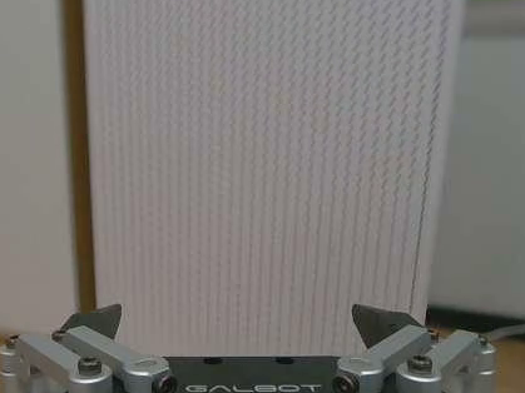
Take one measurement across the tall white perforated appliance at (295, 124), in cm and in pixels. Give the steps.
True span ~ 49.6 cm
Edge pixels: (89, 124), (446, 124)
Span in the image = 446 - 89 = 357 px
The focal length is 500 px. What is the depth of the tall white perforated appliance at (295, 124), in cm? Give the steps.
Depth = focal length * true span / span in the image = 500 * 49.6 / 357 = 69.5 cm
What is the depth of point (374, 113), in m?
0.621
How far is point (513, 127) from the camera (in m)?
0.954
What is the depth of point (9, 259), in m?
0.861
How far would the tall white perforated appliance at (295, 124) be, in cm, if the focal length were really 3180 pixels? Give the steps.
Depth = focal length * true span / span in the image = 3180 * 49.6 / 357 = 441.8 cm
